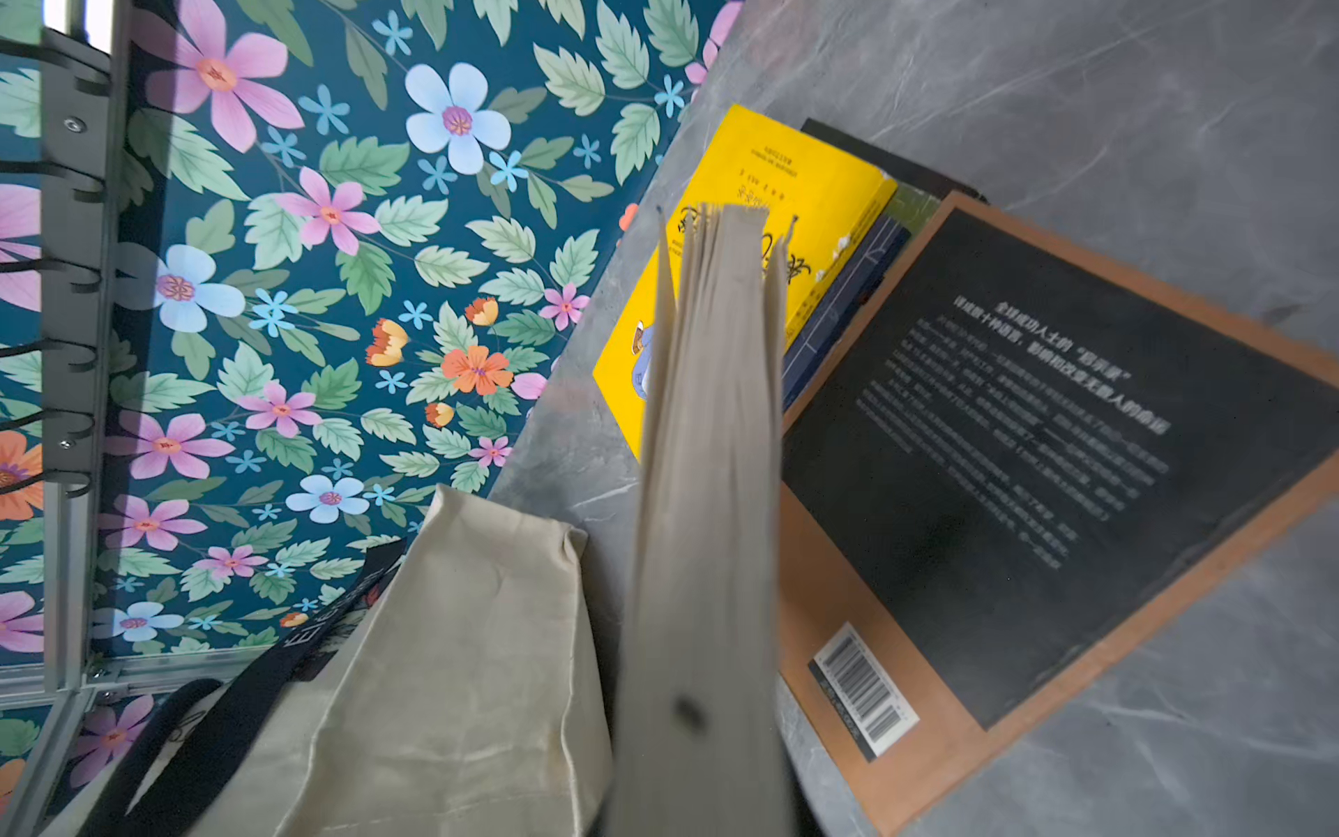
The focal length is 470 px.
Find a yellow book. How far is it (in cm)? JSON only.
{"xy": [764, 164], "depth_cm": 26.7}
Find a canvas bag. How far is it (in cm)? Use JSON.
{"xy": [443, 734], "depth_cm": 28.0}
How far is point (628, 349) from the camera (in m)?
0.336
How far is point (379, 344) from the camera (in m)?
0.522
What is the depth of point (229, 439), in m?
0.526
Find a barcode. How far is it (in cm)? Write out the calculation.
Position in the image: (872, 699)
Edges: (842, 703), (886, 673)
Size in pixels = √((886 - 842)² + (703 - 673)²) = 53 px
Actual size ≈ 2.3 cm
Distance from the camera = focal length × actual size / size in pixels = 470 × 2.3 / 53 = 20.4 cm
